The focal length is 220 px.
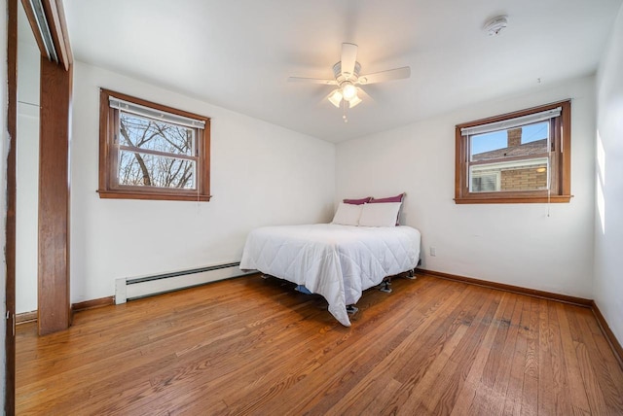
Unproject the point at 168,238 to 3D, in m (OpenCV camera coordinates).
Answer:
(-1.61, 0.35, 2.51)

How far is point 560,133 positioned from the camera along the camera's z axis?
234 cm

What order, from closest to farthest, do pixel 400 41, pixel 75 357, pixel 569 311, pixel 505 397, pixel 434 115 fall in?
pixel 505 397 → pixel 75 357 → pixel 400 41 → pixel 569 311 → pixel 434 115

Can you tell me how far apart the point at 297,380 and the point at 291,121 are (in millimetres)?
3148

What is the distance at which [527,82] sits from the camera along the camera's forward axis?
2277 millimetres

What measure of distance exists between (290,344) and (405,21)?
238 cm

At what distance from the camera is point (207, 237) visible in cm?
279

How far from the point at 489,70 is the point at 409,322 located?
7.91ft

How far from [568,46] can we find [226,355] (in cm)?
343

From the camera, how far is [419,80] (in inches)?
88.6

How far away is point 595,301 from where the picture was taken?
2.04m

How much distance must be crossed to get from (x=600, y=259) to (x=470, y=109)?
200 cm

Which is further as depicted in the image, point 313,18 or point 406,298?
point 406,298

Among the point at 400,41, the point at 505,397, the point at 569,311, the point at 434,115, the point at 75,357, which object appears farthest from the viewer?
the point at 434,115

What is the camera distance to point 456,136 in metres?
2.97

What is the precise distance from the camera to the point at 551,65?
6.61ft

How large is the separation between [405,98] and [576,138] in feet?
5.57

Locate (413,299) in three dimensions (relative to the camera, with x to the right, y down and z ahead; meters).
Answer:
(1.05, 0.95, 2.31)

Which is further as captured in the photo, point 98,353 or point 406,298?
point 406,298

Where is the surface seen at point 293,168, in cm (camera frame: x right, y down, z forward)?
(-31, -67, 378)

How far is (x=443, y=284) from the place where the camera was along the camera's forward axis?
9.21ft

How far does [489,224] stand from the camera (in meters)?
2.71
